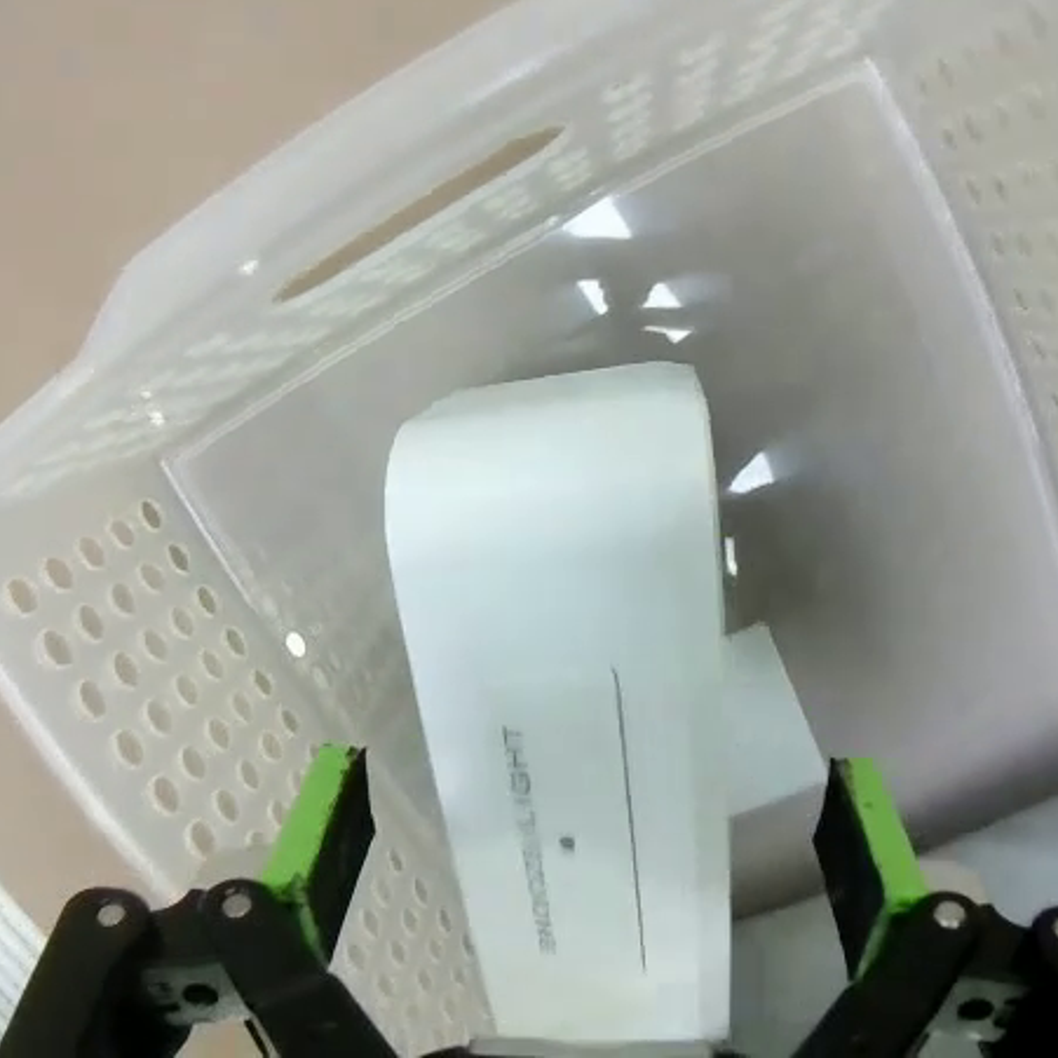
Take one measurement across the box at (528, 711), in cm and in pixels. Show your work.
Physical size ≈ 4.6 cm
Endpoints: (420, 718), (720, 699)
Size in pixels = sqrt((720 - 420)^2 + (718 - 699)^2) = 301 px
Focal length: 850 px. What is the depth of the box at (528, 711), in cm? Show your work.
Depth = focal length * physical size / size in pixels = 850 * 4.6 / 301 = 13.0 cm
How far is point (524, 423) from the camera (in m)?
0.120
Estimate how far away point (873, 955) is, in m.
0.091
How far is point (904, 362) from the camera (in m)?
0.177
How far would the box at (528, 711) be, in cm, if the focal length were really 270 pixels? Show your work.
Depth = focal length * physical size / size in pixels = 270 * 4.6 / 301 = 4.1 cm
